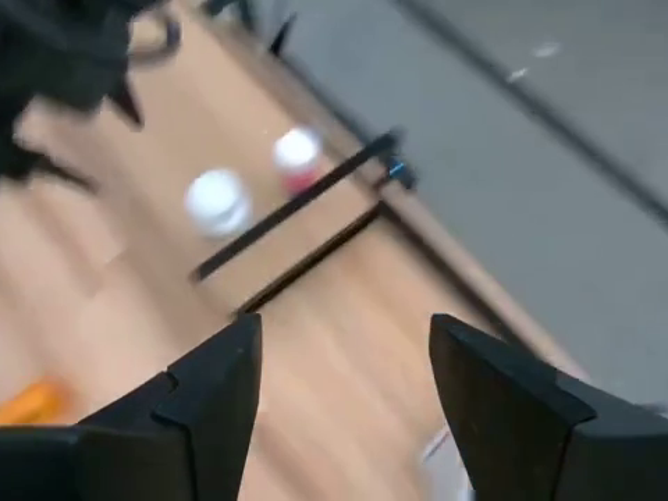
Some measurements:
- depth at point (632, 194) (centimetres): 154.9
- camera-to-point (134, 105) distance (centimetres): 34.7
- point (395, 120) z distance from camera (centimetres): 161.5
- point (160, 287) camera depth (centimetres): 50.7
